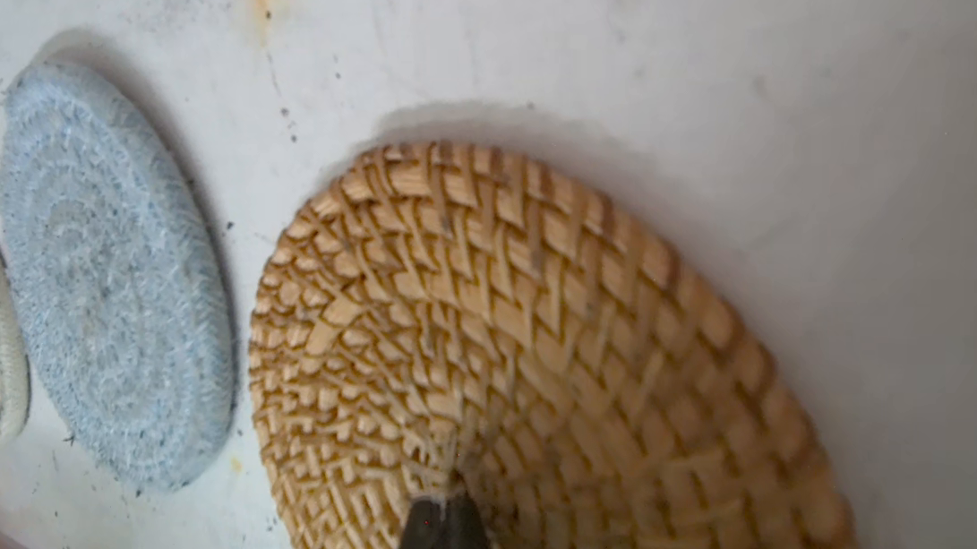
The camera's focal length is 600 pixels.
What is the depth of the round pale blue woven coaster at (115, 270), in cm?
13.9
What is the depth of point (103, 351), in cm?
16.1
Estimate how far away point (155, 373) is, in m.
0.148
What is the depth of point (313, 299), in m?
0.111
